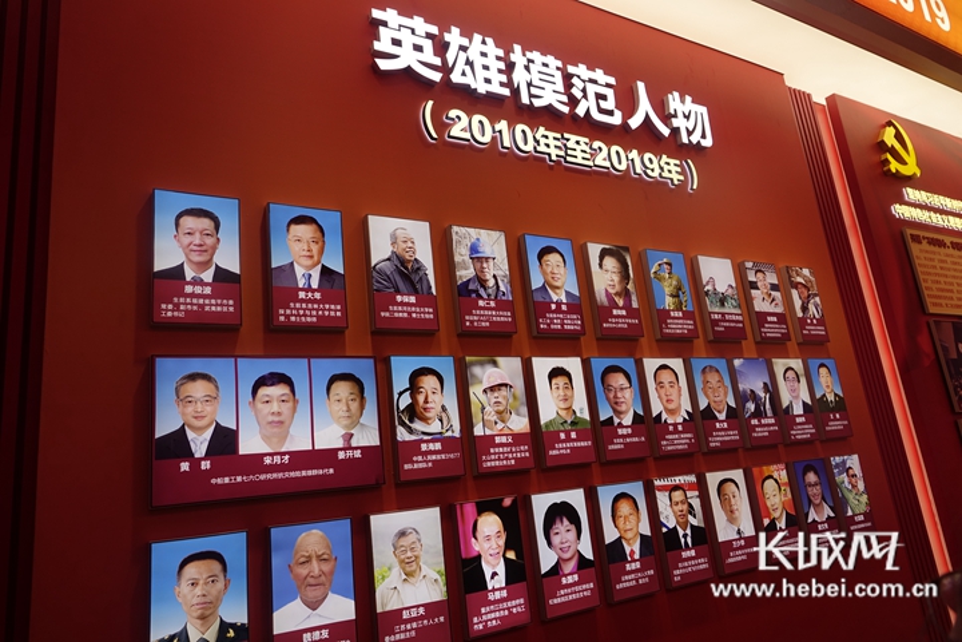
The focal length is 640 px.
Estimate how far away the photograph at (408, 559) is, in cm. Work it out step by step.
Edges: (404, 511), (411, 605)
Physical size: about 42.1 cm
Size in pixels = sqrt((411 - 404)^2 + (605 - 511)^2) = 94 px
Distance = focal length * physical size / size in pixels = 640 * 42.1 / 94 = 286.6 cm
